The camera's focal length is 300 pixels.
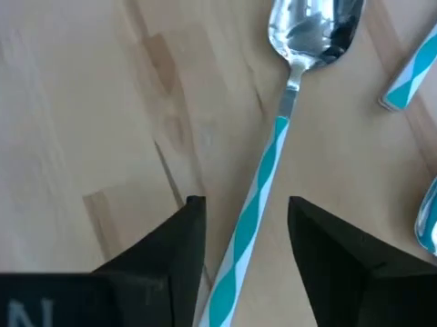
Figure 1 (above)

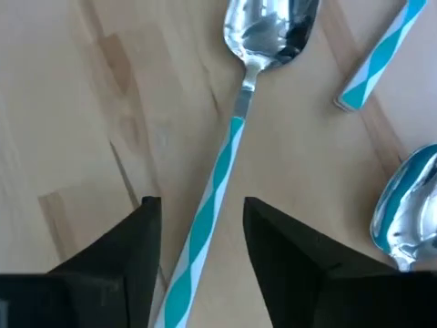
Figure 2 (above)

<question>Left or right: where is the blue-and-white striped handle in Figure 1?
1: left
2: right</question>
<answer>2</answer>
